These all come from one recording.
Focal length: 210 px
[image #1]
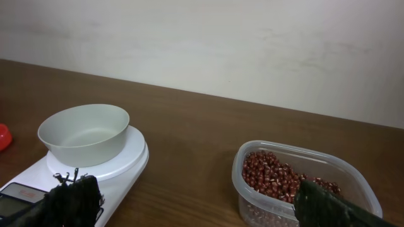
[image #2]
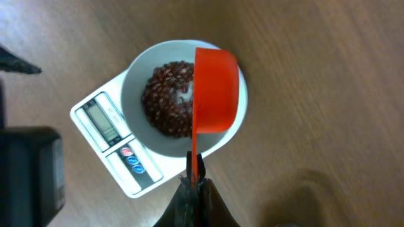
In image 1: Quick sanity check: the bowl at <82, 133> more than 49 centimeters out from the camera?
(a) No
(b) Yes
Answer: (a)
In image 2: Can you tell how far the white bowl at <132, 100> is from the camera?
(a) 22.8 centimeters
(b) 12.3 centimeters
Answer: (a)
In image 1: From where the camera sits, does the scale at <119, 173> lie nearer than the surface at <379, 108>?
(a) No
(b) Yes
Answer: (b)
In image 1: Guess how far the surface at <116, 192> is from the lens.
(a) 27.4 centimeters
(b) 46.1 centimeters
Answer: (a)
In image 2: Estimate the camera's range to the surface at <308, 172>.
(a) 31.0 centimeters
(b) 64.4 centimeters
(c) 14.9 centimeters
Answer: (a)
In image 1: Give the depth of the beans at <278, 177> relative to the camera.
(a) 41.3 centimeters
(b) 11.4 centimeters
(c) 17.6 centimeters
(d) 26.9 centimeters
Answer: (d)
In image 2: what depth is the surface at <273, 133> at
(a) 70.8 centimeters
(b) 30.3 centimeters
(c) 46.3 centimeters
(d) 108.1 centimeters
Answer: (b)
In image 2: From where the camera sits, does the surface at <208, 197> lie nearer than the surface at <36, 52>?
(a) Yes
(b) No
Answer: (a)
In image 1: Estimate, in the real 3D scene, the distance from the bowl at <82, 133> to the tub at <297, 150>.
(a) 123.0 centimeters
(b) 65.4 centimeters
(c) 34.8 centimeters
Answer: (c)
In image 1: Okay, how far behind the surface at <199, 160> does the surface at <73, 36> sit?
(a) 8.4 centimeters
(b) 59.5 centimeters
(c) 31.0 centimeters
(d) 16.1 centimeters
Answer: (c)
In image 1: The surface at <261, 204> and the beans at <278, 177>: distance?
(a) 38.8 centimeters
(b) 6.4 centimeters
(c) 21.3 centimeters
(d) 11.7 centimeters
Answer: (b)
